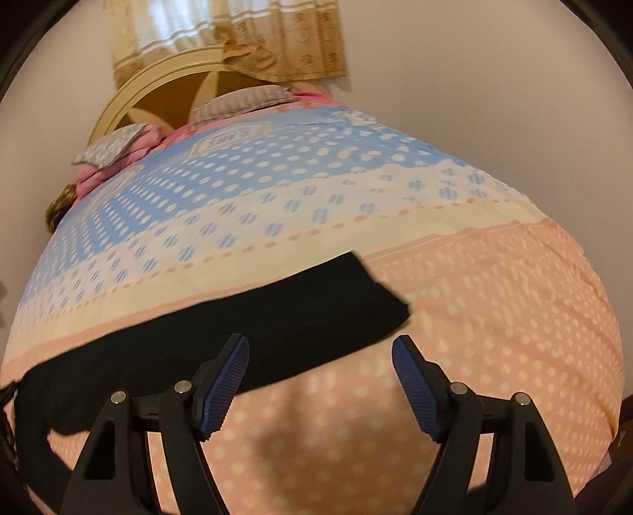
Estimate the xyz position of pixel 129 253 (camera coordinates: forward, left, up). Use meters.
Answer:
(0.382, 0.373, 0.045)

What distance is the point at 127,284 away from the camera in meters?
0.33

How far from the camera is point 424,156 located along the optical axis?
448 millimetres

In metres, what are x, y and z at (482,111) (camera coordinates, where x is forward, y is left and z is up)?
(0.909, -0.902, 0.912)

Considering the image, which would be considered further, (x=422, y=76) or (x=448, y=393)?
(x=422, y=76)

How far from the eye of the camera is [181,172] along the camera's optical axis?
60.5 centimetres

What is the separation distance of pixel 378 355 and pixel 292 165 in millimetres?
440

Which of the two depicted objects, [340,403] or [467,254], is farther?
[467,254]

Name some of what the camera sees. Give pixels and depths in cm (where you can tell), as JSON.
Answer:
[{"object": "beige curtain", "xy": [237, 35]}, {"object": "cream headboard", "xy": [158, 71]}, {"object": "pants", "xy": [276, 317], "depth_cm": 23.8}, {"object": "striped pillow", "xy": [241, 103], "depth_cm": 106.4}]

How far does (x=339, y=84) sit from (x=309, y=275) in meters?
1.87

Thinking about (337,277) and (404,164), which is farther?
(404,164)

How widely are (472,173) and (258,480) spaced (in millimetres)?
553

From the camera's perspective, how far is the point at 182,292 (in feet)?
0.95

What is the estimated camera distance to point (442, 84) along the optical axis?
42.55 inches

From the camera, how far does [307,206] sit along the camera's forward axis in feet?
1.23

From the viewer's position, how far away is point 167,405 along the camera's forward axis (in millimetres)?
61

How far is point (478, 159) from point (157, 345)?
1.63 m

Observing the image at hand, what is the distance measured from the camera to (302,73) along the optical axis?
1240mm
